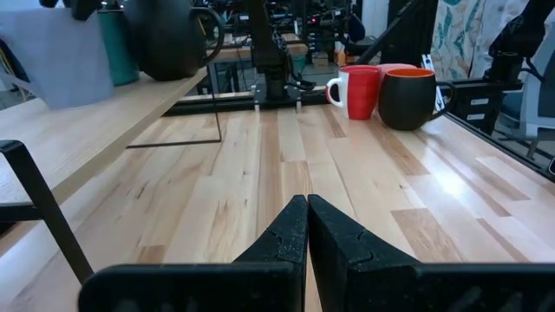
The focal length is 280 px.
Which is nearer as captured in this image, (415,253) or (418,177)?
(415,253)

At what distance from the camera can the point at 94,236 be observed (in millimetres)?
342

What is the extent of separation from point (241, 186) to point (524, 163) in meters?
0.428

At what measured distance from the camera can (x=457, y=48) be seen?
10.693ft

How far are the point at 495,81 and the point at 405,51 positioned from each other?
270 millimetres

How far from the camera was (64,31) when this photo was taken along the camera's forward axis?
278 mm

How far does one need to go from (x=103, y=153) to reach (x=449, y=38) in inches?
158.35

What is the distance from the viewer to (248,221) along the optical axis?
1.146ft

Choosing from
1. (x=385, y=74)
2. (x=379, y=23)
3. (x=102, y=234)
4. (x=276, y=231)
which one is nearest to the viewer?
(x=276, y=231)

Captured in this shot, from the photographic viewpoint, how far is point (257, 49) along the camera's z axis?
0.649 meters

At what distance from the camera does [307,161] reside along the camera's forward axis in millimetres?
473

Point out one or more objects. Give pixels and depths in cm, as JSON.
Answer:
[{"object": "teal mug", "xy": [117, 43], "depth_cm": 37.6}]

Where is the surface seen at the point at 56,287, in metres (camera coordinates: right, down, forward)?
(-0.224, 0.130, 0.279)

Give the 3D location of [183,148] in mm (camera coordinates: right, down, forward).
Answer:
(-192, -19, 556)

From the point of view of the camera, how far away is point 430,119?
1.882 ft

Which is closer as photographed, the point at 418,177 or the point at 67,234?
the point at 67,234

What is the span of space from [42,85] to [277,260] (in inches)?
14.14

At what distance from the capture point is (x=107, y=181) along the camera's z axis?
46.0cm
